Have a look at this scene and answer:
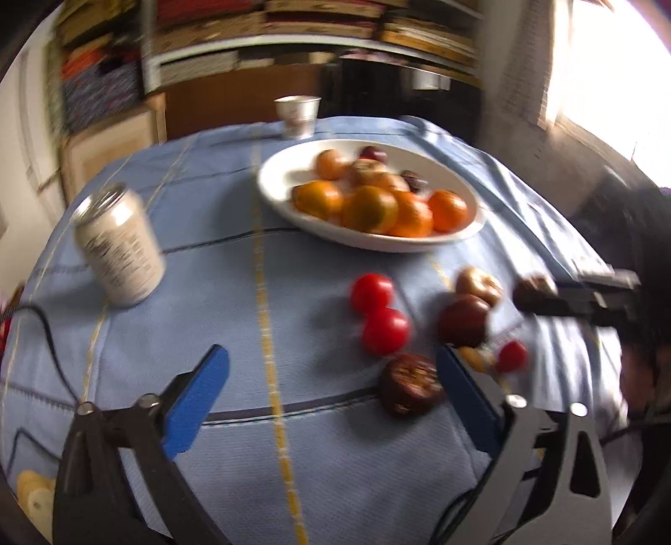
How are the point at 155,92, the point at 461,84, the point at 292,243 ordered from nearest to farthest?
the point at 292,243 → the point at 155,92 → the point at 461,84

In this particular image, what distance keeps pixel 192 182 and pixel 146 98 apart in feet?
3.591

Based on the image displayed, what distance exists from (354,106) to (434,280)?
119.5 centimetres

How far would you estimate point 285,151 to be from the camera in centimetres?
30.7

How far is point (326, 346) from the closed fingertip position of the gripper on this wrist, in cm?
3.9

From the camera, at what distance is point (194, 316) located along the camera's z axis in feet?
0.573

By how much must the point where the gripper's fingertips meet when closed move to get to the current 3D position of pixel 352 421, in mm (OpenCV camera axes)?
(12, 50, 3)

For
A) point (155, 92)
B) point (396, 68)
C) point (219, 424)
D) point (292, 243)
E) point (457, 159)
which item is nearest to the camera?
point (219, 424)

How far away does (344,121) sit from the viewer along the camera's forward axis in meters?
0.542

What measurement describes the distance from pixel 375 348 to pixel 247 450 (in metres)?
0.099

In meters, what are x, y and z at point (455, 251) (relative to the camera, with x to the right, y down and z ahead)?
(0.128, -0.026, 0.246)

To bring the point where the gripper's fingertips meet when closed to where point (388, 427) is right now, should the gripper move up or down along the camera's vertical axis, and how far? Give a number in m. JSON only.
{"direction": "down", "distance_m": 0.054}

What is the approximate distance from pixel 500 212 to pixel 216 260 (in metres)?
0.376

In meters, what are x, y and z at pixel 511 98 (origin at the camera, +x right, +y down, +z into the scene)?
(1.054, -1.042, 0.955)

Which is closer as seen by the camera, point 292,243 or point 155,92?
point 292,243

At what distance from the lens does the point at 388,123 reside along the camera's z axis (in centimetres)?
57.7

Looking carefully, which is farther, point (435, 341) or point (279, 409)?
point (435, 341)

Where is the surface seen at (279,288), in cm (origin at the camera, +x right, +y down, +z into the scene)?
(-4.1, 0.9, 19.9)

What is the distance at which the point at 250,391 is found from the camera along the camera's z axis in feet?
0.465

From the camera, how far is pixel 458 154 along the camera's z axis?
47.3 cm

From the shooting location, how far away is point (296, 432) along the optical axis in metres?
0.127

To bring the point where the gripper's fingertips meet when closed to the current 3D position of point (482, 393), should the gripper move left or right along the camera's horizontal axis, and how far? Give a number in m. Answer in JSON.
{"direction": "right", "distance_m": 0.048}

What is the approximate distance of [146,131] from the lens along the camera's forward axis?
831 mm

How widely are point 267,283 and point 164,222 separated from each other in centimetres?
16.9

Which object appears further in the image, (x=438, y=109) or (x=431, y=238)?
(x=438, y=109)

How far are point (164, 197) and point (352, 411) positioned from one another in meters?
0.345

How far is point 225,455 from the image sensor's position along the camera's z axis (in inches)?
4.38
